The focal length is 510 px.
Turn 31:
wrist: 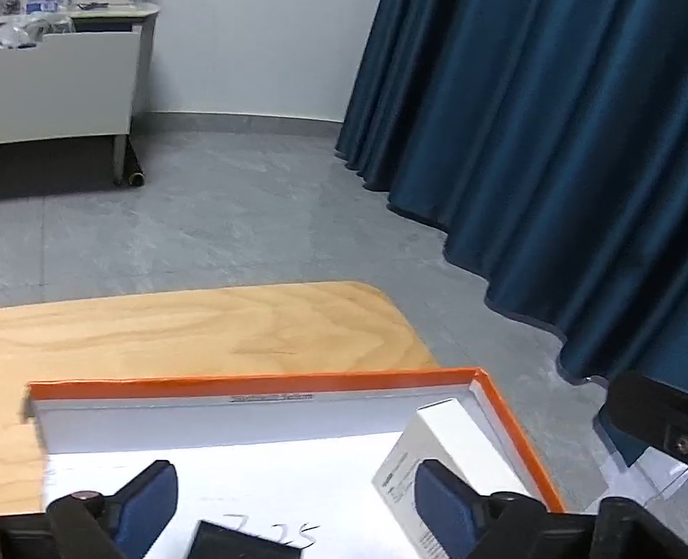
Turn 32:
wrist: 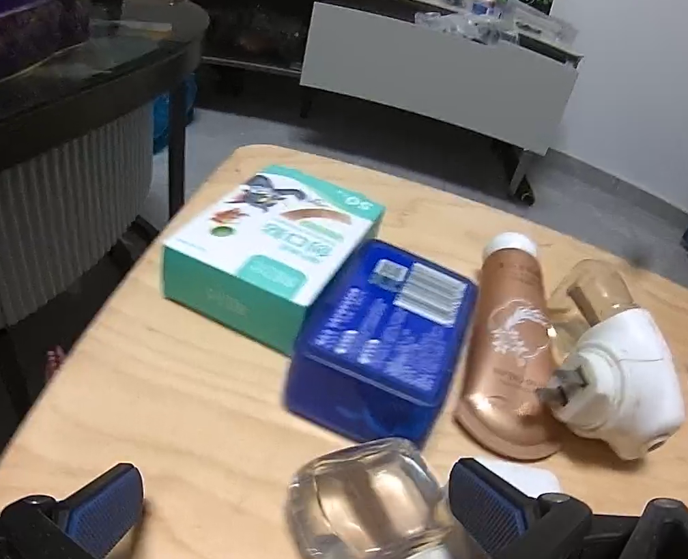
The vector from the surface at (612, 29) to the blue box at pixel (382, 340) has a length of 162.7 centimetres.
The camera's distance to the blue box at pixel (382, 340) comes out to 18.3 centimetres.
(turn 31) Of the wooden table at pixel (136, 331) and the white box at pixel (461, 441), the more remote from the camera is the wooden table.
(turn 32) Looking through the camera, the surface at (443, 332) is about 19.4 centimetres away.
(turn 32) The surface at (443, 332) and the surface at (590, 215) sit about 145.3 centimetres from each other.
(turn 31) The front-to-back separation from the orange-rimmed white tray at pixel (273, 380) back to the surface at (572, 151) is 76.4 centimetres.
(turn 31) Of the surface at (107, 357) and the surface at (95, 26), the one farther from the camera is the surface at (95, 26).
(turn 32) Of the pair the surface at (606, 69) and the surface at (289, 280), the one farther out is the surface at (606, 69).
